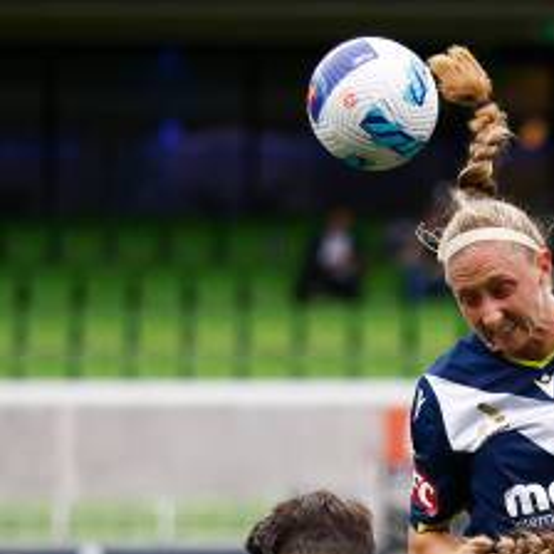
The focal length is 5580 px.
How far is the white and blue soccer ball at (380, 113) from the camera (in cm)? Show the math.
Endpoints: (374, 36), (374, 172)
Real span ≈ 30.1 cm
Span in the image = 172 − 36 = 136 px
Depth = focal length × real span ÷ span in the image = 5580 × 30.1 ÷ 136 = 1235.0 cm
